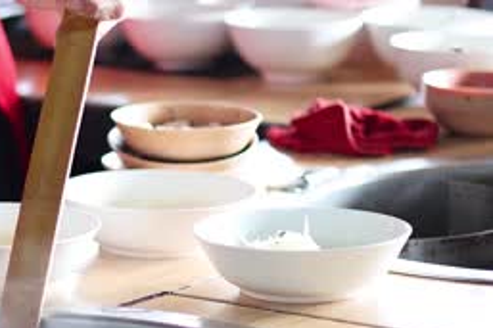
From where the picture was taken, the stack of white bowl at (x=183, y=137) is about 8.3 feet away.
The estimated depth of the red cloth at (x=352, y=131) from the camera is 9.0 feet.
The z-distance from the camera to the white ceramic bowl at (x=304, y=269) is 6.8 feet.
